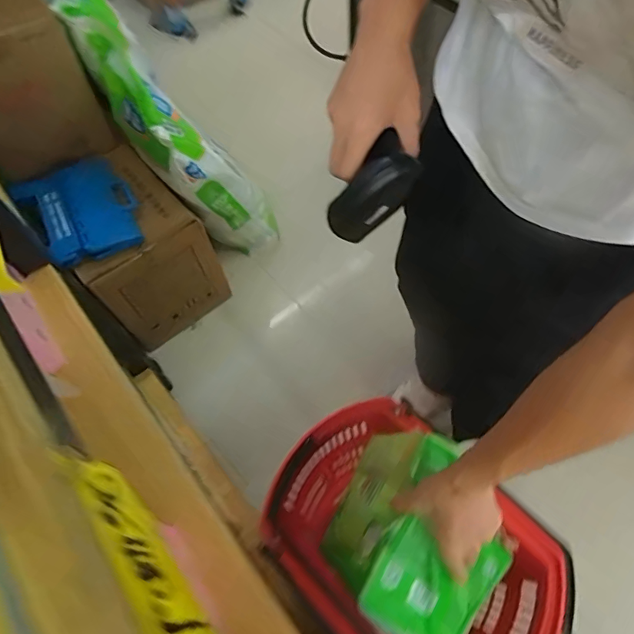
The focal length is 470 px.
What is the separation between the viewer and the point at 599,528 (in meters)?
1.713

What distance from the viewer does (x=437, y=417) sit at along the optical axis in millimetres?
1135

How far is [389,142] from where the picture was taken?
1.413 ft

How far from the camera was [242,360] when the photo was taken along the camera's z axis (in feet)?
4.595

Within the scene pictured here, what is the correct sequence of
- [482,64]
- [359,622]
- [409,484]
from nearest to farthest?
[482,64], [409,484], [359,622]

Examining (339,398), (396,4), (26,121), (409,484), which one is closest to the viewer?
(396,4)

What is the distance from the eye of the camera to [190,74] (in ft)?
5.941

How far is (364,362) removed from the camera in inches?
58.23

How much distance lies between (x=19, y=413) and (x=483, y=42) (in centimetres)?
48.6

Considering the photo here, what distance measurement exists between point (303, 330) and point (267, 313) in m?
0.126

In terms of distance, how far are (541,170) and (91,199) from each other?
0.961 metres

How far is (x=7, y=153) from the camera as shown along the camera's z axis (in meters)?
0.994

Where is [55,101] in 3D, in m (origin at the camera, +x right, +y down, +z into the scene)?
(-0.565, -0.473, 1.039)

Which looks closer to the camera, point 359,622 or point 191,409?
point 359,622

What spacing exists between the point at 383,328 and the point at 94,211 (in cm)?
86.3

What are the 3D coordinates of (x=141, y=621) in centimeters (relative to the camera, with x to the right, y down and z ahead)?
(-7.8, 13.6, 22.5)

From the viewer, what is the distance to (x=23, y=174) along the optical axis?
1.041 meters

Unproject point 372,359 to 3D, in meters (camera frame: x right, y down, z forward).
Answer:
(0.179, 0.131, 1.476)

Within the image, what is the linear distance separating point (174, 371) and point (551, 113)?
1.122m

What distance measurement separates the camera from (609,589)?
61.09 inches

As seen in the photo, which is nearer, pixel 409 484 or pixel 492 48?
pixel 492 48

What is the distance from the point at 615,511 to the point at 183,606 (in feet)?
6.532

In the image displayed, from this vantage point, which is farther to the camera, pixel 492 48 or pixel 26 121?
pixel 26 121
